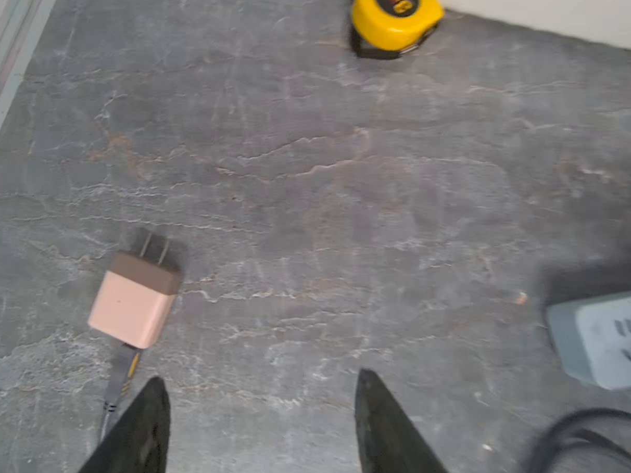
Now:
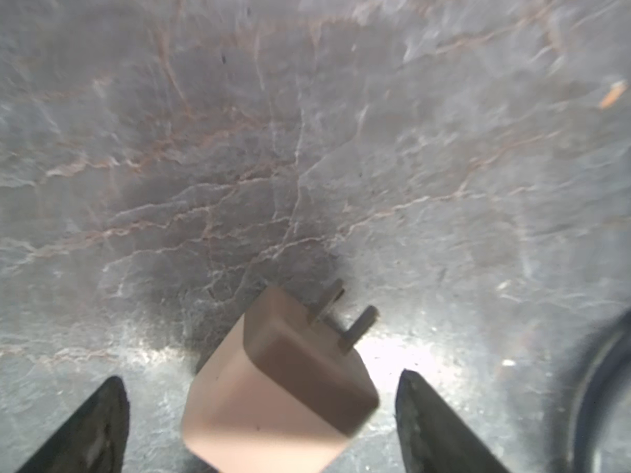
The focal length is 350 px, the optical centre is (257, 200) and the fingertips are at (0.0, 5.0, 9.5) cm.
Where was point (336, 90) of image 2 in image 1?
[388, 277]
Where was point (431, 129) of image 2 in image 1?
[434, 302]
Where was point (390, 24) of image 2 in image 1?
[414, 252]
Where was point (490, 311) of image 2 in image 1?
[472, 409]
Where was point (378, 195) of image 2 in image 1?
[408, 331]
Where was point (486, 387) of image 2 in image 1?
[475, 462]
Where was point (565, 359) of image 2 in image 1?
[521, 451]
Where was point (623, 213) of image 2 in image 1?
[539, 362]
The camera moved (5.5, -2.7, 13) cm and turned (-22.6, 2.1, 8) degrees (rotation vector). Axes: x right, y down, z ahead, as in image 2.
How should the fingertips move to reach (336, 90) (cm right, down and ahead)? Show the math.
Same point in image 1: (388, 277)
Lens distortion: small
Without the rotation = (388, 277) rotated by (22.6, -2.1, -8) degrees = (373, 119)
Parallax in x = 373 - 336 = 37 px
Pixels from centre = 373 - 257 = 116 px
Depth = (focal length · move right - pixels from centre · move ahead) / parallax = (350 · 5.5 - 116 · 13) / 37 = (1925 - 1508) / 37 = 417 / 37 = 11.3 cm
Right of the camera ≈ 2.5 cm
Down from the camera ≈ -3.4 cm
Offset = (right, down, depth) - fingertips = (2.5, -3.4, 11.3) - (0.0, 5.0, 9.5) = (2.5, -8.4, 1.8) cm
Between the fingers? no
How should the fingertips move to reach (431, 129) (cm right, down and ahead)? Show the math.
Same point in image 1: (434, 302)
Lens distortion: small, but non-square pixels can throw off triangulation
Estimated depth ≈ 11.1 cm
Right of the camera ≈ 5.5 cm
Down from the camera ≈ -2.1 cm
Offset = (right, down, depth) - fingertips = (5.5, -2.1, 11.1) - (0.0, 5.0, 9.5) = (5.5, -7.1, 1.6) cm
Between the fingers? no
